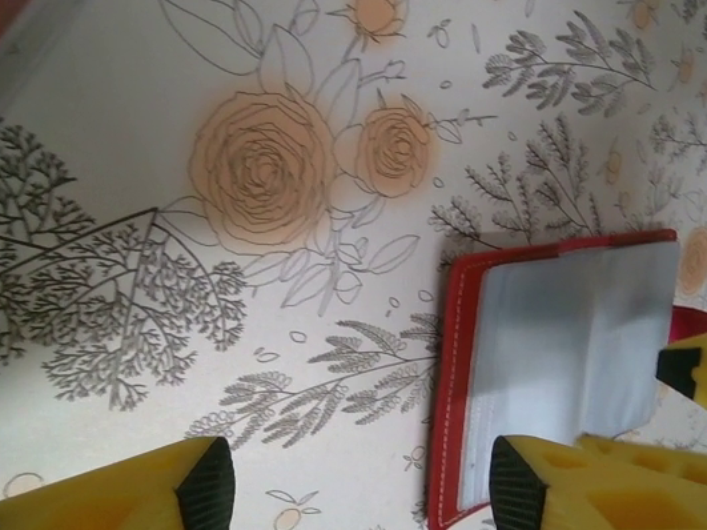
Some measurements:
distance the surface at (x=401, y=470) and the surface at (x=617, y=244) About 13.6 cm.
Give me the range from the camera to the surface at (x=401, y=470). About 18.0 cm.
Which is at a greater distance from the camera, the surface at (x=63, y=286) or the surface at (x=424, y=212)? The surface at (x=424, y=212).
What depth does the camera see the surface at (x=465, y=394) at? About 18.2 cm.
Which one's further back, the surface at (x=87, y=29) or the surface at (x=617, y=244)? The surface at (x=617, y=244).
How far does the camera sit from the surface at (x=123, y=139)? About 11.1 cm.
